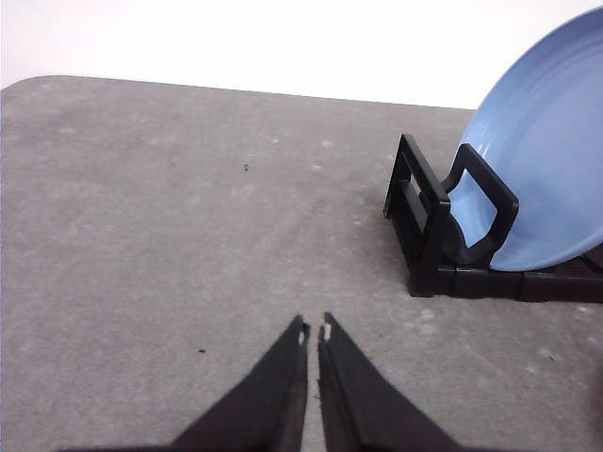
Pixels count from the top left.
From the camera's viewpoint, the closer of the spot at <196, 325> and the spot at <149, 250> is the spot at <196, 325>.
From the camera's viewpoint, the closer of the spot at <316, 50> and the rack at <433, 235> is the rack at <433, 235>.
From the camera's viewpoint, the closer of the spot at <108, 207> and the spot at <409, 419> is the spot at <409, 419>.
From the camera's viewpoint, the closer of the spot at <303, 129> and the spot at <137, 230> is the spot at <137, 230>.
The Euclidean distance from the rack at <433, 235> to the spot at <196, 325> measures 17cm.
